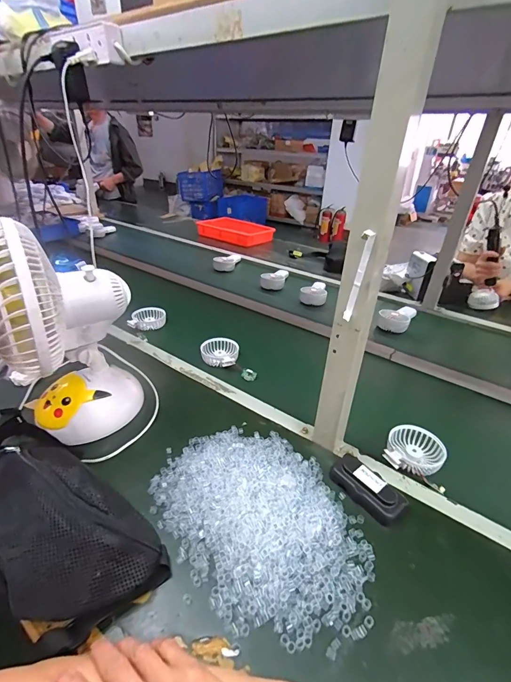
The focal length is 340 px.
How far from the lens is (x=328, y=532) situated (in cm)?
43.2

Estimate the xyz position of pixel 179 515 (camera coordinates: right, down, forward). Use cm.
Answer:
(-10.1, 23.1, 45.4)

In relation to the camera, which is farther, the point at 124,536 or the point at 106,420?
the point at 106,420

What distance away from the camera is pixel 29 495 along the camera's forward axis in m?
0.404

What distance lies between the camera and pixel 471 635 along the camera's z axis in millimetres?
358

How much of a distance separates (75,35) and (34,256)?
431mm

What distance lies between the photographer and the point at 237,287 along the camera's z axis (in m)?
1.308

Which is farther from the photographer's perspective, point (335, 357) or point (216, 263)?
point (216, 263)

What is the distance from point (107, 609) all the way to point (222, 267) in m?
1.136

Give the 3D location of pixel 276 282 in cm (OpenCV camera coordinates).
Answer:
(7.6, -20.7, 120.2)

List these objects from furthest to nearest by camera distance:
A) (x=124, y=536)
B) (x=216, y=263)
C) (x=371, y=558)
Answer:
(x=216, y=263) → (x=371, y=558) → (x=124, y=536)

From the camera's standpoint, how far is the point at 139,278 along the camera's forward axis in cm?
127.0

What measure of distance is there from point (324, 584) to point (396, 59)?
55.2 centimetres

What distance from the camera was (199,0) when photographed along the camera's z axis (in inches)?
18.11

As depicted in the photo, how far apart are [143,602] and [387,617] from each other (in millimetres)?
267

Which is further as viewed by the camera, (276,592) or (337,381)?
(337,381)

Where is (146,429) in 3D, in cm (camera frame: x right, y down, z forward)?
(-18.6, 15.1, 58.3)

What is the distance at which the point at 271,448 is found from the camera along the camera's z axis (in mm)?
546

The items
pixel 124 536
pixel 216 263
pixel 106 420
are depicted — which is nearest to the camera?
pixel 124 536

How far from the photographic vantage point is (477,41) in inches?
31.96

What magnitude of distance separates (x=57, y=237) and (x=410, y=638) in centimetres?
176.5

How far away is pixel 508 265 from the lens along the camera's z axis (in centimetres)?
124.3

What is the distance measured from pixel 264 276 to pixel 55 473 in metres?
0.929
